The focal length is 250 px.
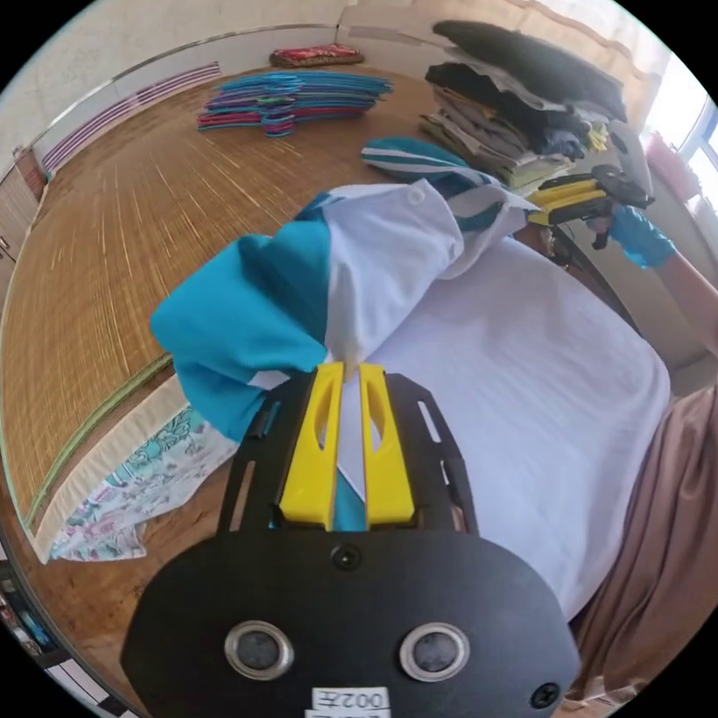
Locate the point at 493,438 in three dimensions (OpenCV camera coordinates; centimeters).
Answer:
(12.2, 7.1, 19.7)

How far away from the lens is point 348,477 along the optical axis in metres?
0.181

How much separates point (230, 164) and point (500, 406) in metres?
0.596

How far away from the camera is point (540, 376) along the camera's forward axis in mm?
227

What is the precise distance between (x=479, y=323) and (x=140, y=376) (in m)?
0.392

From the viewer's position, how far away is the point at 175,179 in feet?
1.107

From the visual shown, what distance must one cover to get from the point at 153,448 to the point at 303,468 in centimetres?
26.0

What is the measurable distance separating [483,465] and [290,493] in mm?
181

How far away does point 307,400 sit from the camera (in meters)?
0.095

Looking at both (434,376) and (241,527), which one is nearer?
(241,527)

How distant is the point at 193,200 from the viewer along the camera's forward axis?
313mm

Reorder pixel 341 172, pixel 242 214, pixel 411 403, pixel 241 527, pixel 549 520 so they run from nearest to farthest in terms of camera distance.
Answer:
pixel 241 527 < pixel 411 403 < pixel 549 520 < pixel 242 214 < pixel 341 172

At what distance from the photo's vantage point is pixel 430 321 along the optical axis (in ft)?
0.860

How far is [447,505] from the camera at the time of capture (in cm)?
6.0

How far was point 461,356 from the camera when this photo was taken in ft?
0.798

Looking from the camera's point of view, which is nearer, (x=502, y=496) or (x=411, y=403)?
(x=411, y=403)

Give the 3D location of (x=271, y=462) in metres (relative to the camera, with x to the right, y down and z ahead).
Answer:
(-0.028, 0.033, 0.071)

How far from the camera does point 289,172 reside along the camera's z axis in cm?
35.1

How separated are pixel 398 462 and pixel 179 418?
24.8 cm

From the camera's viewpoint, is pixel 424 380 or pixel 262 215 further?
pixel 262 215

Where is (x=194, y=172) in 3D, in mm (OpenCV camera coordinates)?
(-331, -380, 346)

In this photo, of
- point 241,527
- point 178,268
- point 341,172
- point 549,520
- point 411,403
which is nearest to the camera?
point 241,527

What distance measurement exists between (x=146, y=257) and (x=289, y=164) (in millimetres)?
296
